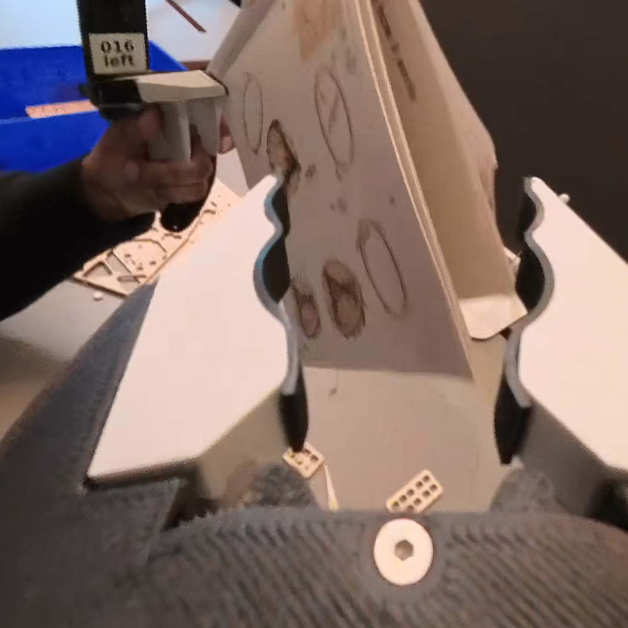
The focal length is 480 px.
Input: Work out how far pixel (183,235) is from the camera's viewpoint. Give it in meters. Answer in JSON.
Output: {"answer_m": 0.660}
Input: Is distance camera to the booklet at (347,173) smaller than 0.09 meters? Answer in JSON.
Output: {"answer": false}
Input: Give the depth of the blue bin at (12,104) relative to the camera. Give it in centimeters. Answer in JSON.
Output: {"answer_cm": 78.5}
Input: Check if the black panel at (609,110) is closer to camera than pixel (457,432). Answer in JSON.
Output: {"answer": true}
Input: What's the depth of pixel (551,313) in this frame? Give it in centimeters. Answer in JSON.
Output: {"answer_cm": 8.0}
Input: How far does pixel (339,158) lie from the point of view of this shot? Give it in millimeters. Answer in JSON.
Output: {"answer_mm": 193}
